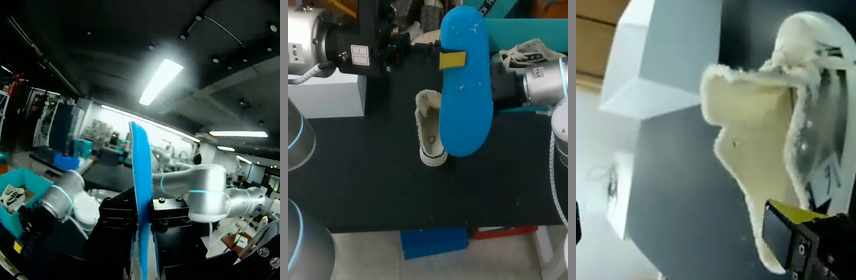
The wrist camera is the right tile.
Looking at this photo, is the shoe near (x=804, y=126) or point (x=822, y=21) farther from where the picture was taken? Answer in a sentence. My answer is point (x=822, y=21).
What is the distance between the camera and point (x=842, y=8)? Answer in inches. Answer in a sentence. It's about 9.3 inches away.
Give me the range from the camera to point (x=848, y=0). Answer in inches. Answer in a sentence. It's about 9.0 inches away.
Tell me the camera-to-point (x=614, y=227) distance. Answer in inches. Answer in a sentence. It's about 50.9 inches away.
